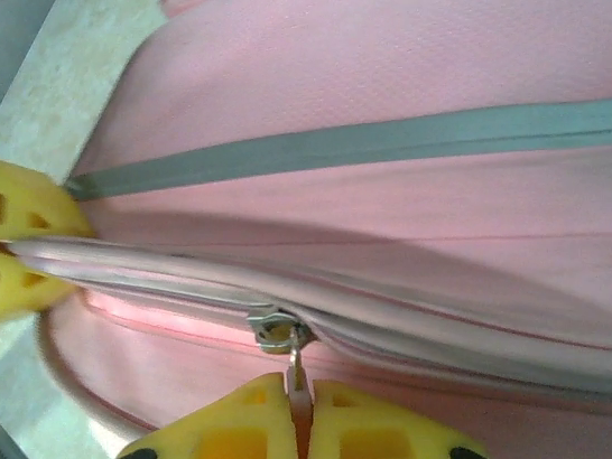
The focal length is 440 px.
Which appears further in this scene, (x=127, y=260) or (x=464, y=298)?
(x=127, y=260)

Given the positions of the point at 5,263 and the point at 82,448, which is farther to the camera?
the point at 82,448

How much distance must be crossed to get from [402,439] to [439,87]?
80 millimetres

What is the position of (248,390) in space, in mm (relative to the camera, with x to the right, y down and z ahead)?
(-11, 31, 83)

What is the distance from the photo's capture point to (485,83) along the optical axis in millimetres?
102

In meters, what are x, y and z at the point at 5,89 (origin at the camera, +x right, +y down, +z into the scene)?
(-0.416, -0.194, 0.595)

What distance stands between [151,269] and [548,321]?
0.276 ft

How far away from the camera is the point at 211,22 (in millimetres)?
173

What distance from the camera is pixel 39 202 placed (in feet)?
0.433

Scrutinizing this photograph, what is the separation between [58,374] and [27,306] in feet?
0.080

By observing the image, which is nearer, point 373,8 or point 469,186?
point 469,186

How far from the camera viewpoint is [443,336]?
0.260 ft

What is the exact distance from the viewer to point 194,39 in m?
0.174

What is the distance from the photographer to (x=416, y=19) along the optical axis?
11.9 cm

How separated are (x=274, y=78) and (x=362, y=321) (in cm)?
9.2

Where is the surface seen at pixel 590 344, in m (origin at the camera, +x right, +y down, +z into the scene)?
(0.047, 0.019, 0.073)

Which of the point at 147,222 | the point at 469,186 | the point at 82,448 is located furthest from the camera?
the point at 82,448

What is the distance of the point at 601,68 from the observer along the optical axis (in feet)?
0.298

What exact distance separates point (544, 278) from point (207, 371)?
0.081m

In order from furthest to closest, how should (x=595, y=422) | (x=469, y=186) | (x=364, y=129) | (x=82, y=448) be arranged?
(x=82, y=448), (x=364, y=129), (x=469, y=186), (x=595, y=422)

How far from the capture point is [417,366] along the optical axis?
3.37 inches

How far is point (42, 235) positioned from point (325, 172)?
8.8cm

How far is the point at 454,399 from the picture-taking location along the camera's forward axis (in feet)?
0.275
